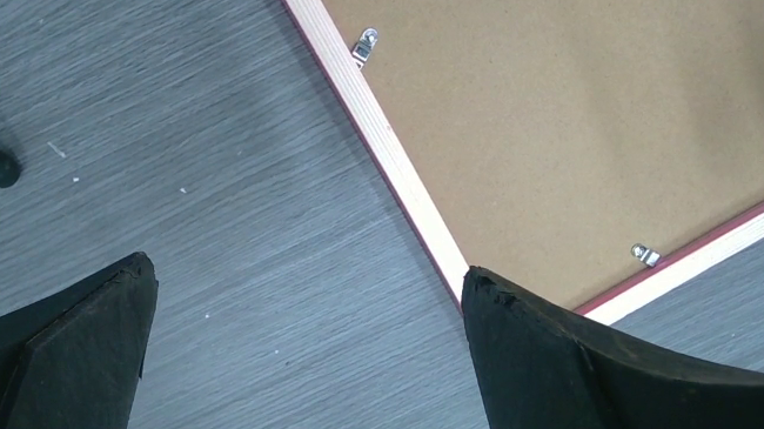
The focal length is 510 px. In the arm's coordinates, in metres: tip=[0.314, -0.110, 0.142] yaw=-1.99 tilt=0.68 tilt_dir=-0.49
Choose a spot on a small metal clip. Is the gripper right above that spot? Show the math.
Small metal clip: at (367, 40)
Going straight down, the gripper lands at: (299, 198)
Offset right in the image ~ 0.034 m
Offset up in the image ~ 0.082 m
Image right, in the arm's axes = (cos(yaw), sin(yaw)) = (cos(-1.99), sin(-1.99)) = (-0.407, -0.913)
Image up, in the arm's axes = (-sin(yaw), cos(yaw)) = (0.913, -0.407)
Move = offset right * image right + offset up * image up = 0.034 * (-0.407, -0.913) + 0.082 * (0.913, -0.407) = (0.061, -0.064) m
Target = tip + move = (0.314, -0.110) + (0.061, -0.064) = (0.375, -0.174) m
Distance to move = sqrt(0.061**2 + (-0.064)**2) = 0.088 m
Lined up (within 0.02 m)? 0.088 >= 0.02, so no
